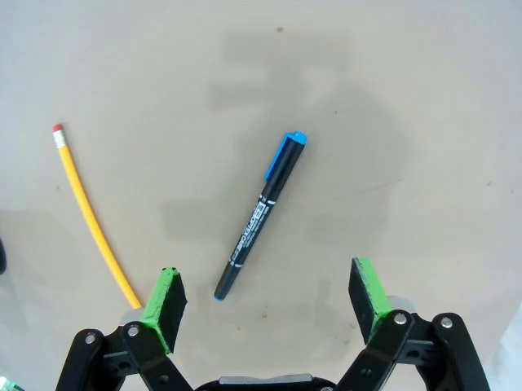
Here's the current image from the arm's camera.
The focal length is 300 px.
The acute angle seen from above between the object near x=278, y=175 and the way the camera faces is 23°.
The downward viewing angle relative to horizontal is 71°.
